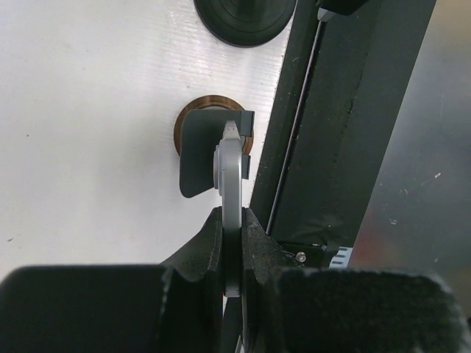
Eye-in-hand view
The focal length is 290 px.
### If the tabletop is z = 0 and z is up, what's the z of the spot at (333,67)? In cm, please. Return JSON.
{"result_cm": 0.0}

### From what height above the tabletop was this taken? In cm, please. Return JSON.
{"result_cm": 34.2}

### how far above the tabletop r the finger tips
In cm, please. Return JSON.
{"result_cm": 20.4}

